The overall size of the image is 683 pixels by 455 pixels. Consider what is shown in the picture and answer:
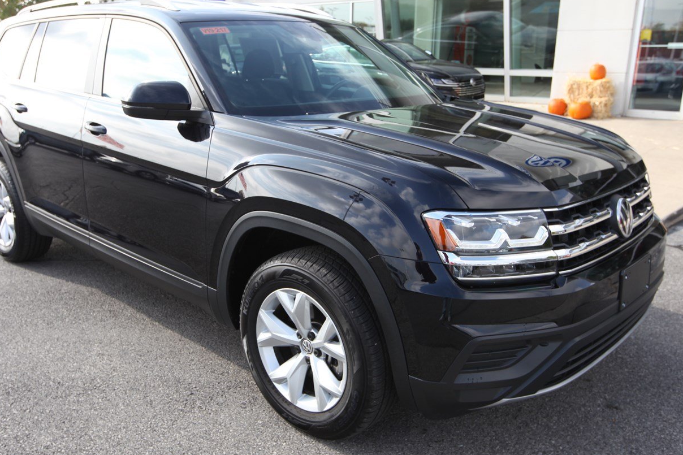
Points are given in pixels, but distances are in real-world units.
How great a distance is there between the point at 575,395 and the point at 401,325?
1319mm

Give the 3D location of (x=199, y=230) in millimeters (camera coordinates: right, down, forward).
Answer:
(-682, 16, 3054)

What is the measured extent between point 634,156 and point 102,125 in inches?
109

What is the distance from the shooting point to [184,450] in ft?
8.89

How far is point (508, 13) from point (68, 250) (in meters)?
11.5

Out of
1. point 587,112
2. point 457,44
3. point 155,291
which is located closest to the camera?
point 155,291

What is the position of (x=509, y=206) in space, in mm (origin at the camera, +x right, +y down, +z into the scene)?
(599, -77, 2335)

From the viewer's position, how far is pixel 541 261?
233 cm

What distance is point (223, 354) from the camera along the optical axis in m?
3.56

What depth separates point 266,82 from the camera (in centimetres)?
331

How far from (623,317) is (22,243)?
4019 mm

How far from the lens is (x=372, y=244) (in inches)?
92.8

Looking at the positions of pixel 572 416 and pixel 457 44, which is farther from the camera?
pixel 457 44

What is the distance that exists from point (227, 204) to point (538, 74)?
12363 mm

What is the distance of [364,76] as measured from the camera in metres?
3.73

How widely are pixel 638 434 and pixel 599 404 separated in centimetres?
25

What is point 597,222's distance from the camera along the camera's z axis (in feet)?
8.37

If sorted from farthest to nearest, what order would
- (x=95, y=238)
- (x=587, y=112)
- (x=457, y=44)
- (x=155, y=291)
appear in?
1. (x=457, y=44)
2. (x=587, y=112)
3. (x=155, y=291)
4. (x=95, y=238)

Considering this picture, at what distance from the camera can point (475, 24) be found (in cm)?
1486

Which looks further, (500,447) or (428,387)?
(500,447)

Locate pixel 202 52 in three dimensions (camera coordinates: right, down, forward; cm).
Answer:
(-70, -88, 321)

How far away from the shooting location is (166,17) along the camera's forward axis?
3.37 meters

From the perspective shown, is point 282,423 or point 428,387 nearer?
point 428,387
